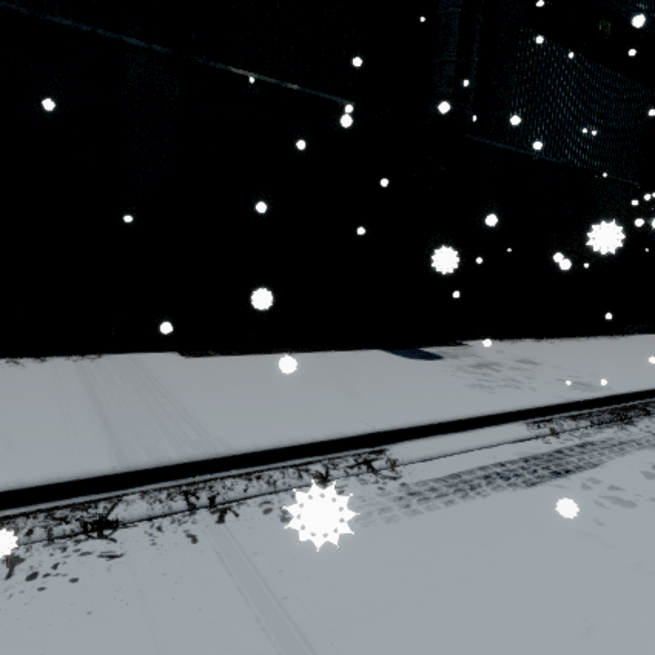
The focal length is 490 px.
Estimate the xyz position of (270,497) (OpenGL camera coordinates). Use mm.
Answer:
(-509, -1522, -4429)

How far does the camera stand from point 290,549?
365 centimetres

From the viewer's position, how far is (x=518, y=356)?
36.0 ft

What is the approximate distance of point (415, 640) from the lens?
2.89m

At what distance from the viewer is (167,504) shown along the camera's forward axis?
13.1 feet

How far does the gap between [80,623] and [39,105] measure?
7.23 m

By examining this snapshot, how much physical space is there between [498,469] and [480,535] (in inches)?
58.3

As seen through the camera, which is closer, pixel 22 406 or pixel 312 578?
pixel 312 578

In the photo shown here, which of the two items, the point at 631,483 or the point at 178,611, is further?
the point at 631,483

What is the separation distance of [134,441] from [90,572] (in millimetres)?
1576

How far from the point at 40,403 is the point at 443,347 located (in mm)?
8258

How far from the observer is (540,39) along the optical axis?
12.0m

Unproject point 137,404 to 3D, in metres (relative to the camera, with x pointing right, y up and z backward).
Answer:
(-2.21, -0.91, -5.79)

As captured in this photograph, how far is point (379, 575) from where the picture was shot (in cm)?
343

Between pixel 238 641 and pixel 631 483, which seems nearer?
pixel 238 641

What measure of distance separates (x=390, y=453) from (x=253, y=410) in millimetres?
1685

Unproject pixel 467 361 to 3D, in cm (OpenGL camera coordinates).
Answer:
(283, -70, -995)

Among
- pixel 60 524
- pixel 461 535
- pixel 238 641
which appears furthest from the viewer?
pixel 461 535

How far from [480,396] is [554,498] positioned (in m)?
2.59

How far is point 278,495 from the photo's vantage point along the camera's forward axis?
447 cm

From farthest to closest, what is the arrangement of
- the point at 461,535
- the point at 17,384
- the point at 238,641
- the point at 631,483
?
1. the point at 17,384
2. the point at 631,483
3. the point at 461,535
4. the point at 238,641

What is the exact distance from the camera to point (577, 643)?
295cm

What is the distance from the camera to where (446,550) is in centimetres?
380
